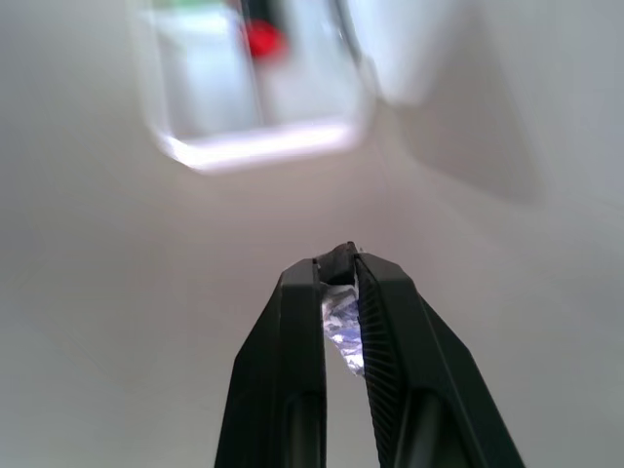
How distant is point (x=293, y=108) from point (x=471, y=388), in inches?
5.5
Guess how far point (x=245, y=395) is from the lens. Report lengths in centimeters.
6.1
